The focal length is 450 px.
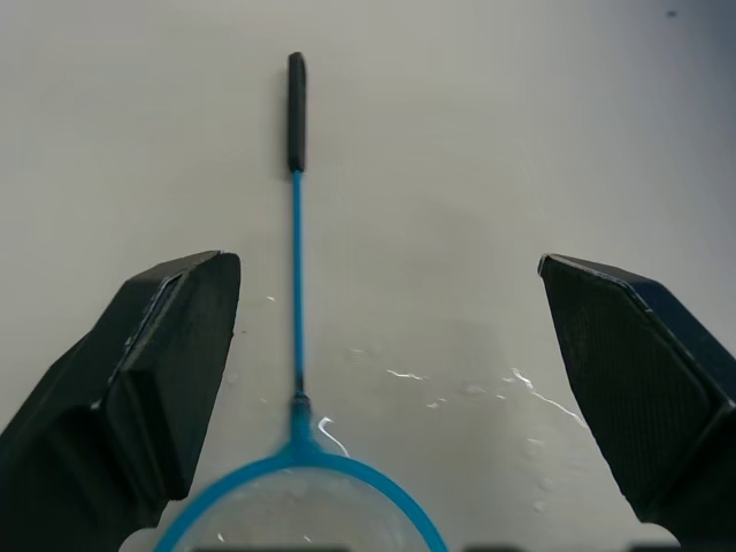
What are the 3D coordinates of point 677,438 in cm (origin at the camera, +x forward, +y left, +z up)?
(6.1, -4.3, -2.3)

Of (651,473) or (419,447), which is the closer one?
(651,473)

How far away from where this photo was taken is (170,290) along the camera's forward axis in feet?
0.223

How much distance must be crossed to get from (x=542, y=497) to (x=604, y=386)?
38mm

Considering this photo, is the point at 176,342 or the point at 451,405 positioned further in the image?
the point at 451,405

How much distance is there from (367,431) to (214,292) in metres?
0.053

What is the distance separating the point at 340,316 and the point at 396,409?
28 mm

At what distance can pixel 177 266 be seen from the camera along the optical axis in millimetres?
75

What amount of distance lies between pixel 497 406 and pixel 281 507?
5.6 cm

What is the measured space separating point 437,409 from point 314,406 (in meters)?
0.031

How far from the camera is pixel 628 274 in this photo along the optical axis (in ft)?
0.249

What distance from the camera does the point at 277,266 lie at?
12.7 centimetres

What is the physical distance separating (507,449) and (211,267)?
3.11 inches

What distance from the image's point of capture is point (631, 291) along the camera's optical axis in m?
0.069

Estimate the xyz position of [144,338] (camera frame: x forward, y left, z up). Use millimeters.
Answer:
(61, 30, -9)

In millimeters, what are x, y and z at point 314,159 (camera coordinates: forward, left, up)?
(140, 17, 35)

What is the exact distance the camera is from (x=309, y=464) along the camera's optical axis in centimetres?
10.7

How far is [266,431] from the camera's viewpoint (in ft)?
0.358

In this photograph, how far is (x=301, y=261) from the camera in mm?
127

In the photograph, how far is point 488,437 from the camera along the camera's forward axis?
0.356ft

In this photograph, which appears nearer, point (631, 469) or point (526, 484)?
point (631, 469)
